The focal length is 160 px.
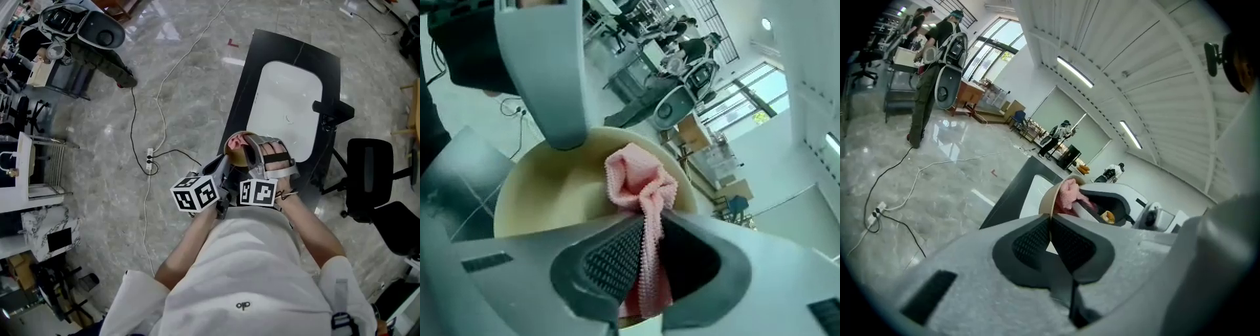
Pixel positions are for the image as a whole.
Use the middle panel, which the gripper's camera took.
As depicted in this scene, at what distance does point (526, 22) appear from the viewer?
1.71 inches

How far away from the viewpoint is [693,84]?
1233mm

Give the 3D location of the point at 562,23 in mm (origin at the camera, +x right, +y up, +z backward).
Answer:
(-31, 58, -48)

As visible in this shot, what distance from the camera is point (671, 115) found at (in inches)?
55.08

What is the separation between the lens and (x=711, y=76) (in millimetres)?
1176

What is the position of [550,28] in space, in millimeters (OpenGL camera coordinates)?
(-36, 55, -47)

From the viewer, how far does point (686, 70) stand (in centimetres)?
118.8

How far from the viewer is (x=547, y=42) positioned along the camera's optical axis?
0.165 ft

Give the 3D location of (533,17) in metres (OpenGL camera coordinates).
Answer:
(-0.044, 0.059, -0.043)

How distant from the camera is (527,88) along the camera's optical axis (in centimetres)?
6.0

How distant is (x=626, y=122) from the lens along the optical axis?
5.144 ft

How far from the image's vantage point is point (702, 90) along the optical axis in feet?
4.11
